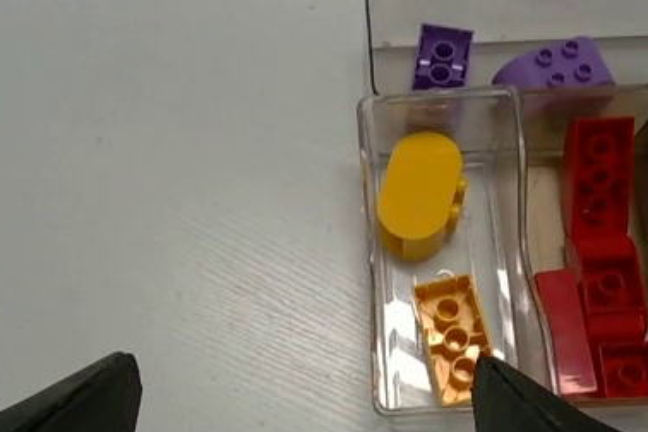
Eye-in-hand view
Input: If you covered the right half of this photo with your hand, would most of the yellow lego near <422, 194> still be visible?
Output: no
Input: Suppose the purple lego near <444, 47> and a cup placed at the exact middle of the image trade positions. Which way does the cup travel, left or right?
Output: right
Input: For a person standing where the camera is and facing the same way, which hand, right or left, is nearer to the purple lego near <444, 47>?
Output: right
